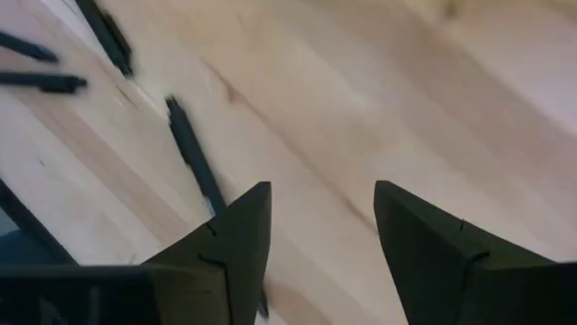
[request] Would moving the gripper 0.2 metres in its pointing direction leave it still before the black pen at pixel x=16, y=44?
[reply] no
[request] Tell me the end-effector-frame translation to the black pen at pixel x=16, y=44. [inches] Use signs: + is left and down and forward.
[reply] [+8.2, -1.6, +5.5]
